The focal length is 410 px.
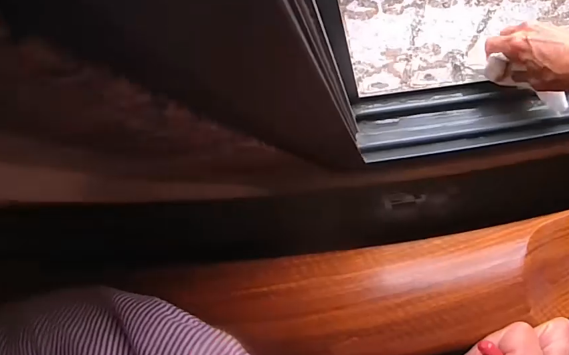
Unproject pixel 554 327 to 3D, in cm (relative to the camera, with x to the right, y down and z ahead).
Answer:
(11.8, 7.5, 14.9)

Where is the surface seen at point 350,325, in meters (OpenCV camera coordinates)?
(0.026, 0.065, 0.170)

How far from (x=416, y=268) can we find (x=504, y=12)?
0.406 metres

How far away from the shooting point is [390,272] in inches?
6.85

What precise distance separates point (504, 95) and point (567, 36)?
0.152 metres

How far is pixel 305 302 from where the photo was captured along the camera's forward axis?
0.177 meters

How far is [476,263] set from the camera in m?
0.163

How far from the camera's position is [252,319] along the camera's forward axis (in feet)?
0.592

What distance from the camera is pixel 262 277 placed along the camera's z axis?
18.9cm

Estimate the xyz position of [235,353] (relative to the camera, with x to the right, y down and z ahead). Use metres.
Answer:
(-0.023, 0.073, 0.159)

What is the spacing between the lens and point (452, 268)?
166mm

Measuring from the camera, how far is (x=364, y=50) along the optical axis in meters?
0.459

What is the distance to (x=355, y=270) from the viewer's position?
17.9 centimetres

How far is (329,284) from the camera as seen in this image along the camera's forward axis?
0.178 metres
